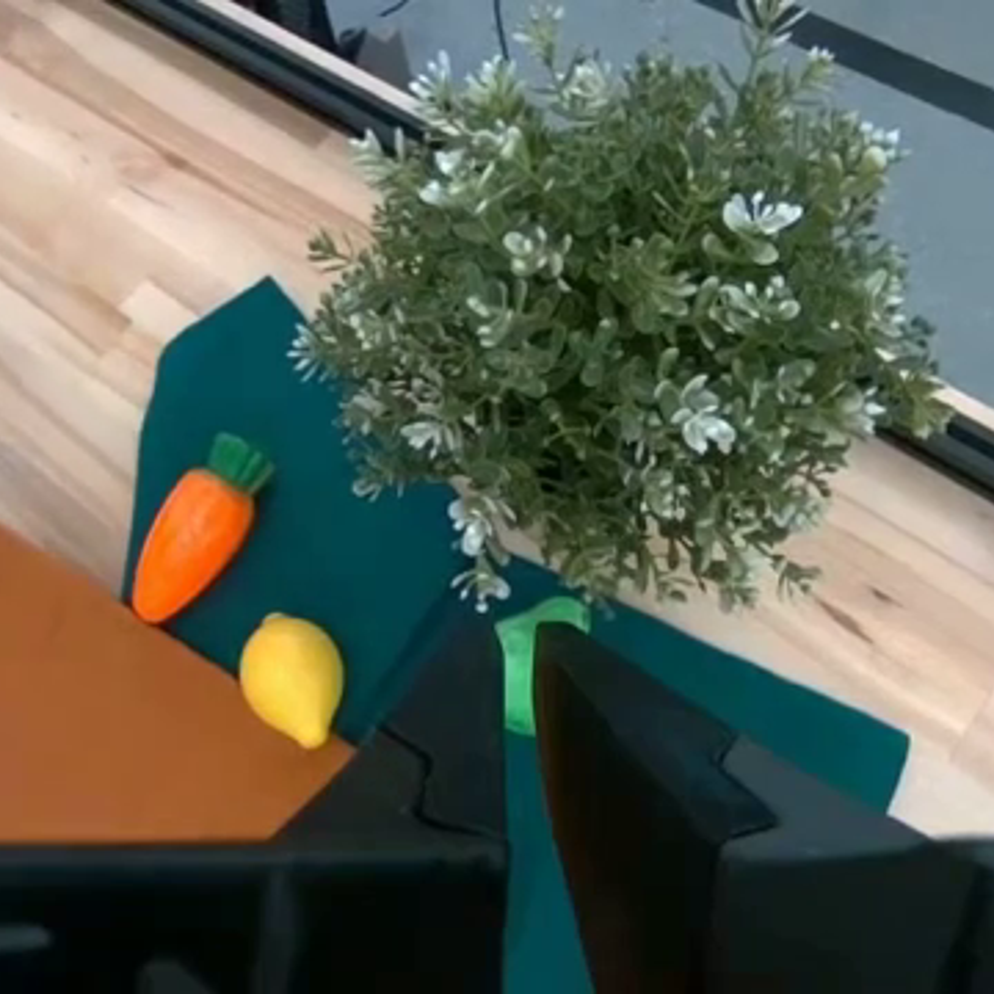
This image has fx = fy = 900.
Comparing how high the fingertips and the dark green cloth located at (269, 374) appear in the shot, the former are lower.
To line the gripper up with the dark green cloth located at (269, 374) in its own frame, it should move 8.3 cm to the left and 4.0 cm down.
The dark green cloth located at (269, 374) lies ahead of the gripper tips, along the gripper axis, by 34.7 cm.
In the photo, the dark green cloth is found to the left of the gripper.
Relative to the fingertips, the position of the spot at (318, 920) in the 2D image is lower.
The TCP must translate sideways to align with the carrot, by 11.0 cm to the left.
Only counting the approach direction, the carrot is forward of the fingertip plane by 27.3 cm.
